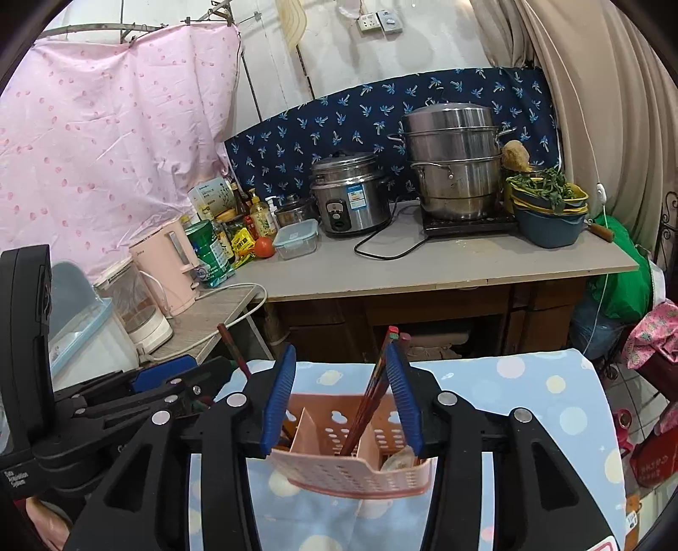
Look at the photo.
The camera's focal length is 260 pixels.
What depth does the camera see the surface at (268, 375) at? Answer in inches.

The depth is 3.8 in.

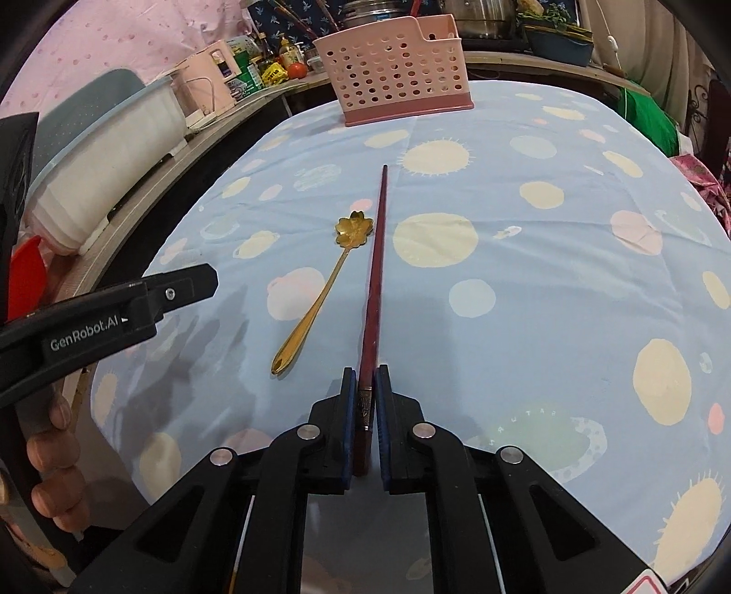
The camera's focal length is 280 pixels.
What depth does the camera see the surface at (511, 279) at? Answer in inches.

The depth is 5.4 in.

